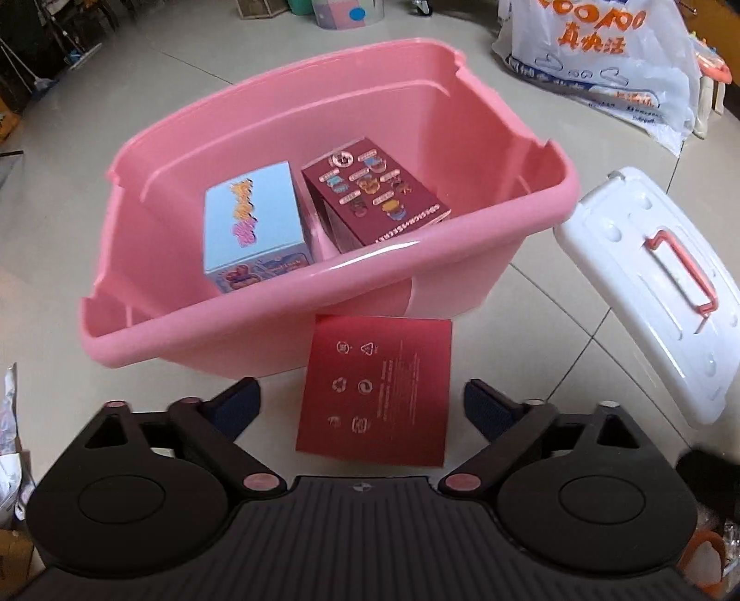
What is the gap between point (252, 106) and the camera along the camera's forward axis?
222 mm

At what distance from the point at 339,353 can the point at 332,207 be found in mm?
114

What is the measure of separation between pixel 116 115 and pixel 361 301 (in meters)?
0.859

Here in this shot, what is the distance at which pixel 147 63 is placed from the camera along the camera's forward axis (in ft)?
2.416

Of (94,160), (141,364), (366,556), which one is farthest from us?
(94,160)

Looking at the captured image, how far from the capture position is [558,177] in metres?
0.141

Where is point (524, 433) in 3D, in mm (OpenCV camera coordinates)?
(42, 34, 77)

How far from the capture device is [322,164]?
0.820ft

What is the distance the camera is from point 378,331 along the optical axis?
16.4cm

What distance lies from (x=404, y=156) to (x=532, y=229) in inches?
7.50

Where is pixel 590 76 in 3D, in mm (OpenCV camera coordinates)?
(333, -329, 336)

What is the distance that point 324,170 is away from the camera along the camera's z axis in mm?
247

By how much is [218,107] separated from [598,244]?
0.352 metres

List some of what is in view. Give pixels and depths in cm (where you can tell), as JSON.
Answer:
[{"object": "pink bin", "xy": [241, 333]}, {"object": "dark red box", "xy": [370, 192], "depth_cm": 23.3}, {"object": "light blue box", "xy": [252, 222], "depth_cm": 22.0}]

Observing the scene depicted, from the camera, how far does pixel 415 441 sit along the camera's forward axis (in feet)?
0.460

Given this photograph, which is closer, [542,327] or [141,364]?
[542,327]

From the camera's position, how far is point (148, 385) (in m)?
0.288
